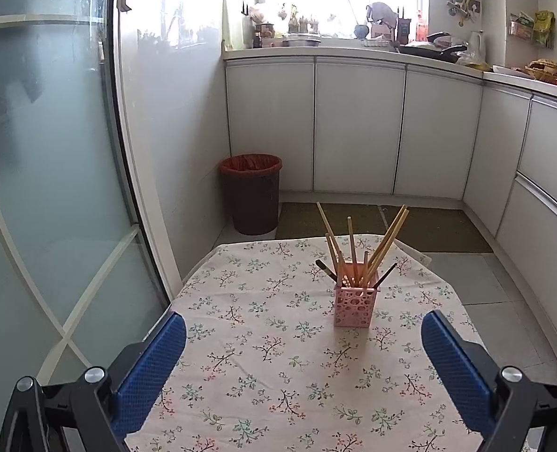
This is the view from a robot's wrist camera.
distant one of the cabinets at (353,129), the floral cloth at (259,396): The cabinets.
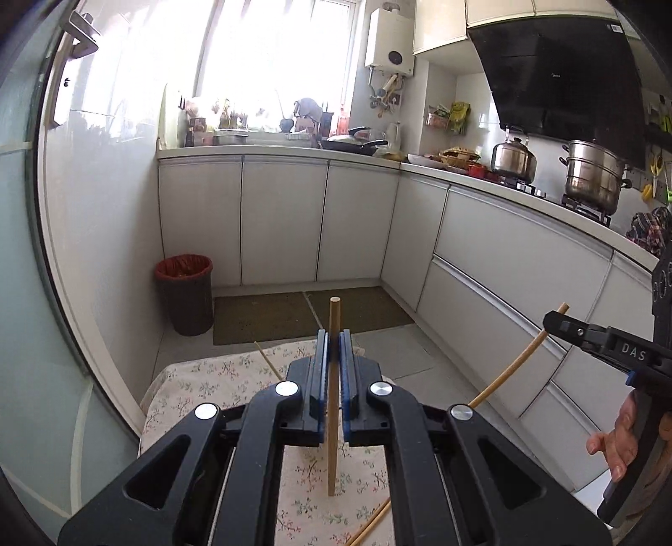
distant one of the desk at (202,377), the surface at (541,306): The surface at (541,306).
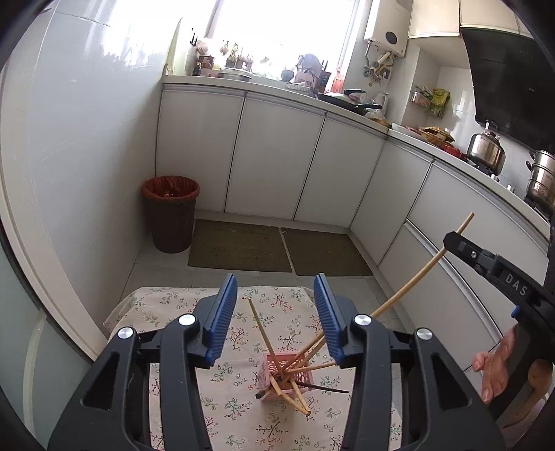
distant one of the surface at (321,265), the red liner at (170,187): The surface at (321,265).
